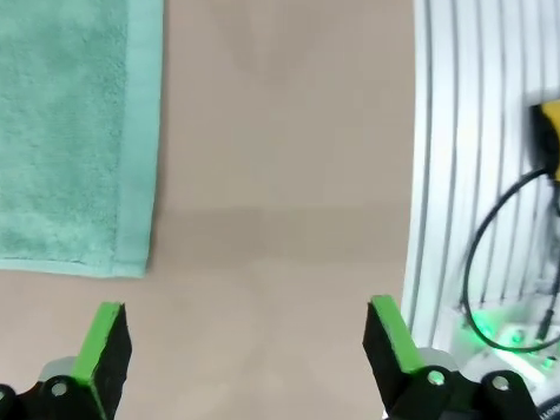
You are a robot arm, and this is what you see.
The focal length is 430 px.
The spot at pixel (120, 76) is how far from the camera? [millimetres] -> 198mm
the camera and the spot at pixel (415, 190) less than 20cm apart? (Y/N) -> N
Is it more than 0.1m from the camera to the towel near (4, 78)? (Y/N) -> Y
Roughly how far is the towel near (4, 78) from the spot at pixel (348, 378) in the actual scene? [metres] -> 0.273m
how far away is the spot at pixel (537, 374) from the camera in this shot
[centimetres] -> 37.1cm
